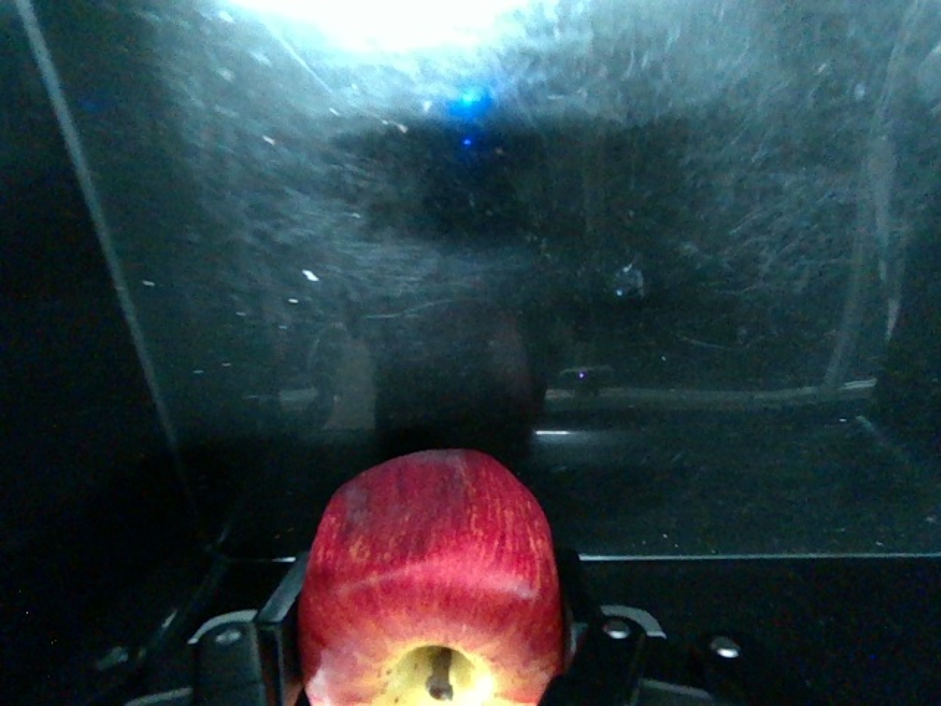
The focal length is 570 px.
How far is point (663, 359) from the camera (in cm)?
17.7
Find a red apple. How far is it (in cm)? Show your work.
Location: (430, 552)
Edges: (305, 578), (559, 578)
Apparent span = 559 - 305 = 254 px
Actual span: about 5.9 cm
Distance = focal length * actual span / apparent span = 570 * 5.9 / 254 = 13.2 cm
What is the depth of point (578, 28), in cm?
13.6
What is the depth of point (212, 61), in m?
0.14
